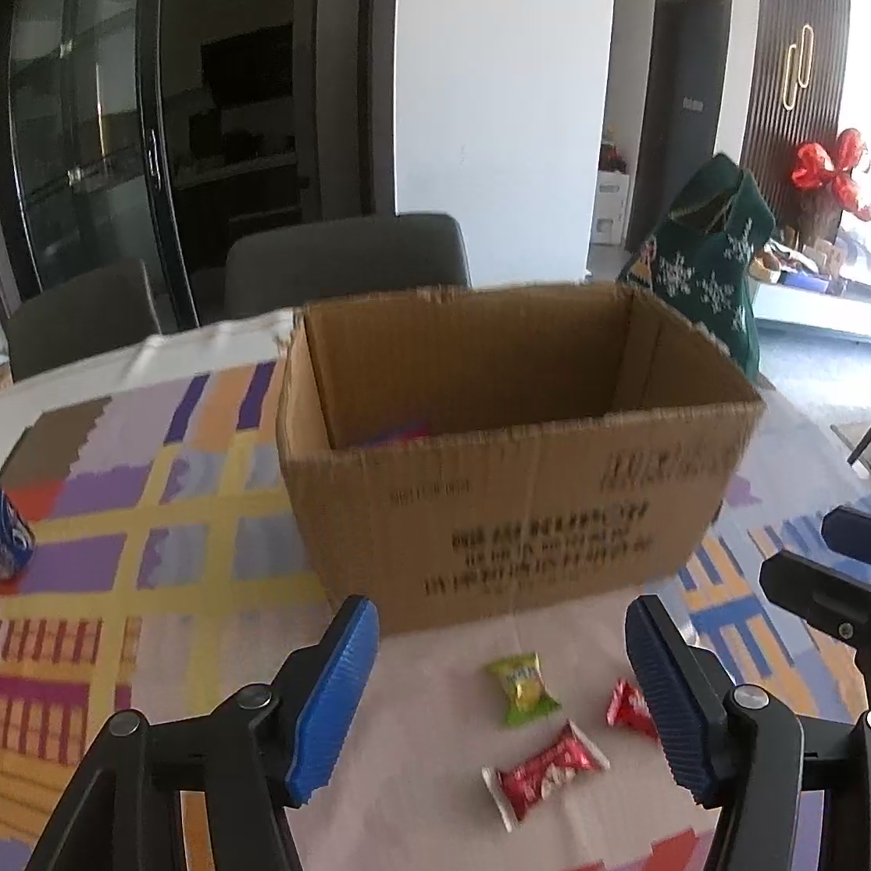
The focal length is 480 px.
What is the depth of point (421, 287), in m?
0.666
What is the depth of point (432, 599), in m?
0.253
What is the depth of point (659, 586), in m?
0.313
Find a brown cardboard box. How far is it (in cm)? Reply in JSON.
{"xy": [591, 426], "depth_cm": 19.1}
